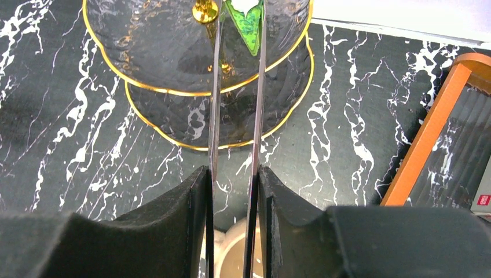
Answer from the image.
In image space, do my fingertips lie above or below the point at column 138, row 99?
Below.

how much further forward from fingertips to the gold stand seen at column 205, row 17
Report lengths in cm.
15.7 cm.

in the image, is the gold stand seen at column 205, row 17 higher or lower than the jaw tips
Higher.

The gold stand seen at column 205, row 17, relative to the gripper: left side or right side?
Left.

